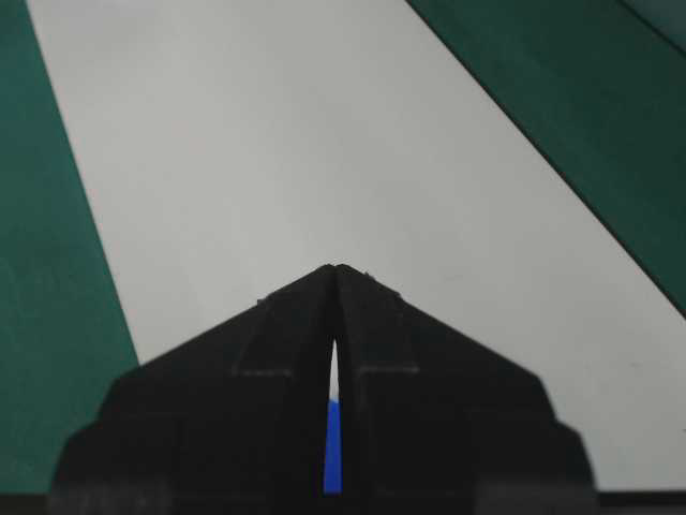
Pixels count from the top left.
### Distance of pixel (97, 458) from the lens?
about 2.7 in

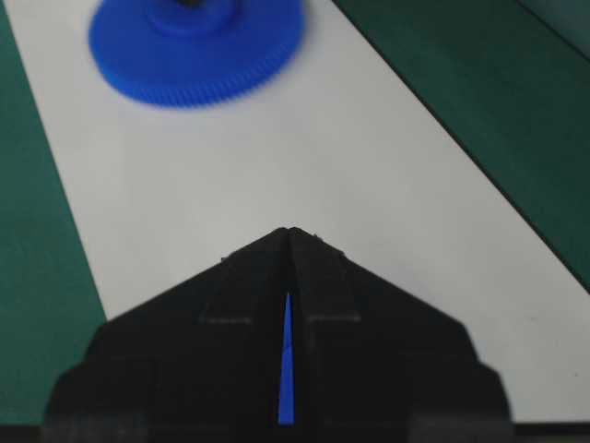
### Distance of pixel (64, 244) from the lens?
about 13.9 in

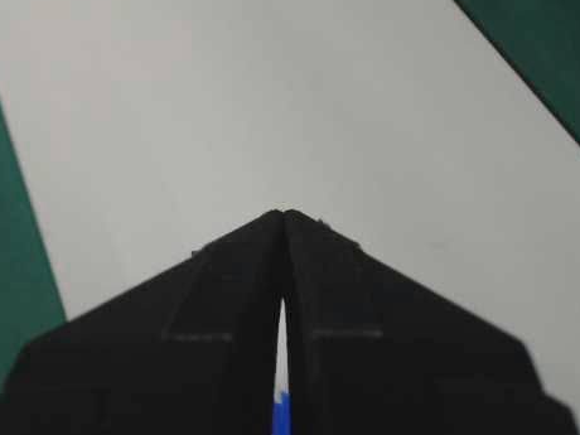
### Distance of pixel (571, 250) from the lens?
about 12.3 in

